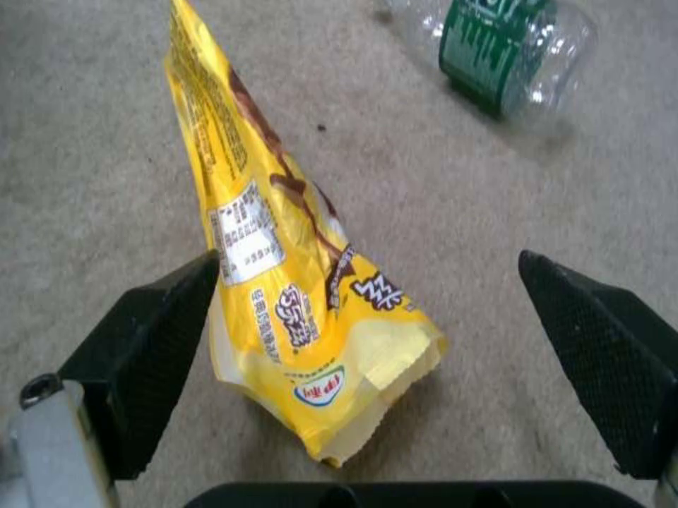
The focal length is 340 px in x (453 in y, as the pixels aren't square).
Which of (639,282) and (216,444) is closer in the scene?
(216,444)

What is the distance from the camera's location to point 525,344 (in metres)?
0.22

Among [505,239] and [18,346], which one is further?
[505,239]

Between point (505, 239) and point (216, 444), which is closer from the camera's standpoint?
point (216, 444)

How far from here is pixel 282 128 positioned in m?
0.26

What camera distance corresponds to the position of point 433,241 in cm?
24.7

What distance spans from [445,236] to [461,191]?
0.123 feet

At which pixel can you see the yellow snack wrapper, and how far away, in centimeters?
(297, 283), 14.7 centimeters

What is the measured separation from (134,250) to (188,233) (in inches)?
1.30

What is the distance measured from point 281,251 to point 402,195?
0.447 feet

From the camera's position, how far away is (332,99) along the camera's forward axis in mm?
272

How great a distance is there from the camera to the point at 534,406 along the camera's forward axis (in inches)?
7.82

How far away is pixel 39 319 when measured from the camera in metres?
0.19

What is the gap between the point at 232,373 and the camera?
143 millimetres

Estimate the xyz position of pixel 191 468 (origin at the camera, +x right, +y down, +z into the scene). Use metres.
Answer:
(-0.072, 0.078, 0.165)

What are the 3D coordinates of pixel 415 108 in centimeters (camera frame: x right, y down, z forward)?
(6.1, -8.9, 27.9)

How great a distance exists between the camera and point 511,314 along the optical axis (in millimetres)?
226

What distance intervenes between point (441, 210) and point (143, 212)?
210 millimetres
